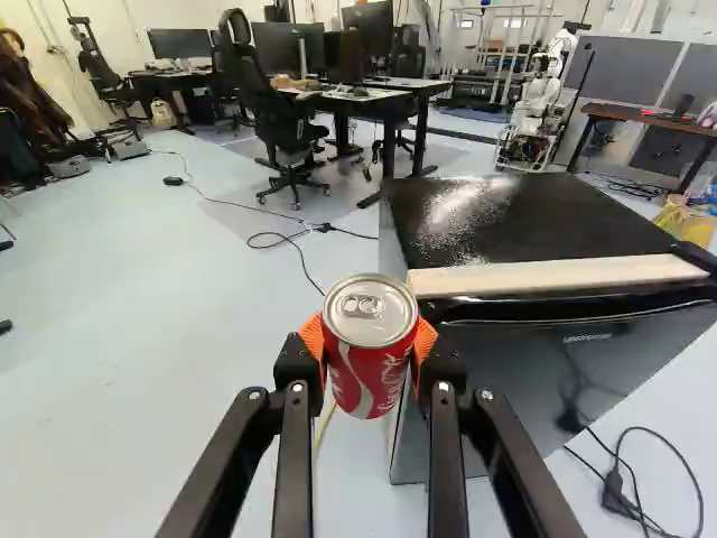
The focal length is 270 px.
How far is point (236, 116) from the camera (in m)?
4.30
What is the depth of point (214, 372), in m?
1.10
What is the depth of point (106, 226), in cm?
202.8
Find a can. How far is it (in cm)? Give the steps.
Location: (370, 314)
Edges: (325, 346), (411, 346)
Size in pixels = 411 - 325 = 86 px
Actual size: about 4.9 cm
Distance = focal length * actual size / size in pixels = 270 * 4.9 / 86 = 15.4 cm
